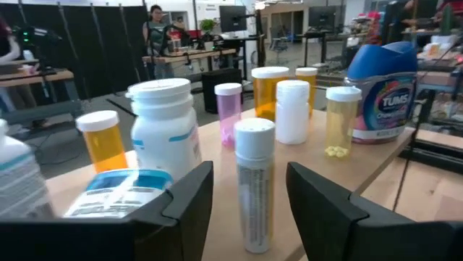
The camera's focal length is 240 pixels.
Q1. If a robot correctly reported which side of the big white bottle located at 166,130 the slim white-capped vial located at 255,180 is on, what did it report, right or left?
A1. right

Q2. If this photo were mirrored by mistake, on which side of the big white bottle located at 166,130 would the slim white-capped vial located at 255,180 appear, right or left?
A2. left

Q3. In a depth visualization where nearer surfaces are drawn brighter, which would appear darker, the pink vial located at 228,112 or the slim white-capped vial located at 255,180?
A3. the pink vial

